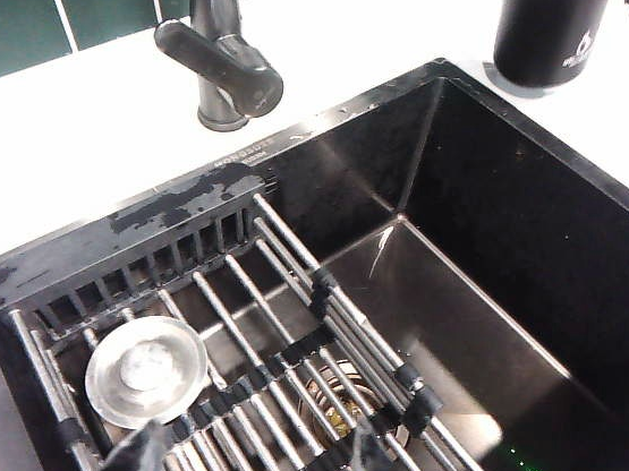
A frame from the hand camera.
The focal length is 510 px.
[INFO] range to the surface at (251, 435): 0.37 m
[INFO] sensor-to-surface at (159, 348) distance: 0.38 m
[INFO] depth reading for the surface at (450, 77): 0.52 m
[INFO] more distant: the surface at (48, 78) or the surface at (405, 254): the surface at (405, 254)
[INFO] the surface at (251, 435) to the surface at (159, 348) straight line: 0.09 m
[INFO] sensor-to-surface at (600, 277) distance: 0.48 m
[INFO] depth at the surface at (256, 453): 0.36 m
